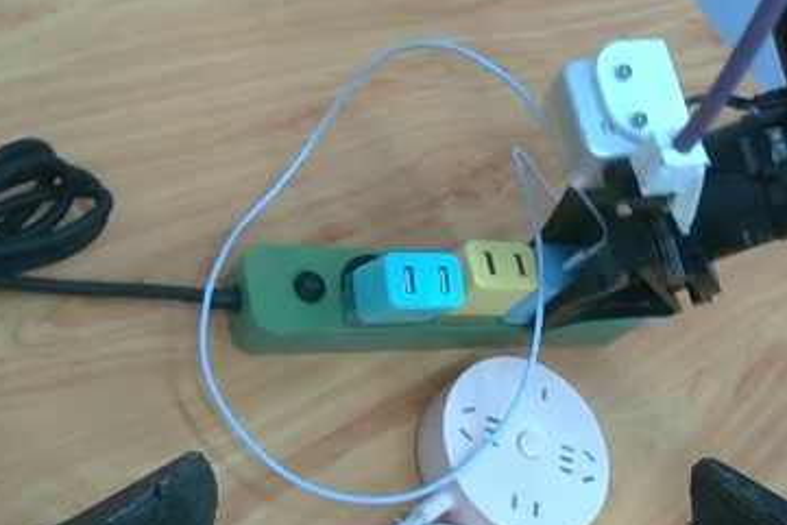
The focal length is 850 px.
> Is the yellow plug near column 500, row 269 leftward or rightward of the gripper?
right
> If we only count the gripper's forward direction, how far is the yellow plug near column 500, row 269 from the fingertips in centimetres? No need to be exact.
22 cm
